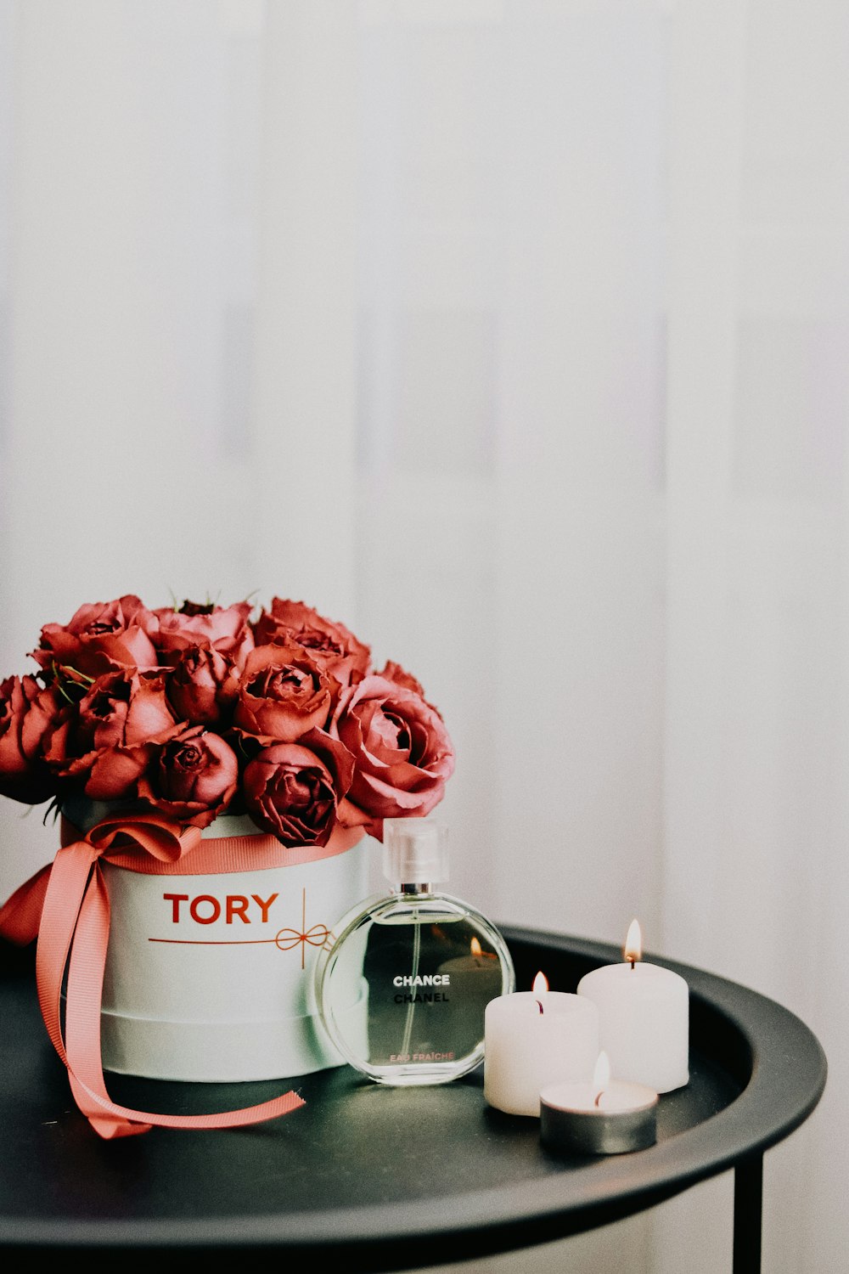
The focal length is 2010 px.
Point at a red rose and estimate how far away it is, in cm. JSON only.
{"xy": [392, 749], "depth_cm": 73.8}
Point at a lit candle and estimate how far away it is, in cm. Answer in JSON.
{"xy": [642, 1018], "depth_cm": 72.2}
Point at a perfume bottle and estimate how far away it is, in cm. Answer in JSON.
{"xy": [412, 968], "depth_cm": 72.3}
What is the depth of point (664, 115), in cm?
95.0
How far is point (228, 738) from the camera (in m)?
0.721
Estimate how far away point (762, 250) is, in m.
0.934
